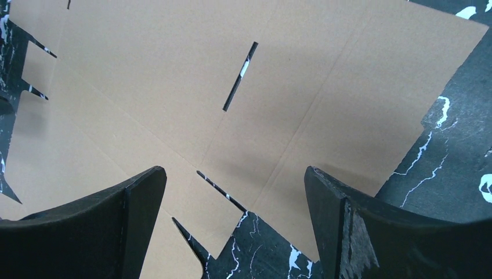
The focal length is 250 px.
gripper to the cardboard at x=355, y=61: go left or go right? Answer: right
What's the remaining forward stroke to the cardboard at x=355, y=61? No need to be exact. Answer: 0.06 m
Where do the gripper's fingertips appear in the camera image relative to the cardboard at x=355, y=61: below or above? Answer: below
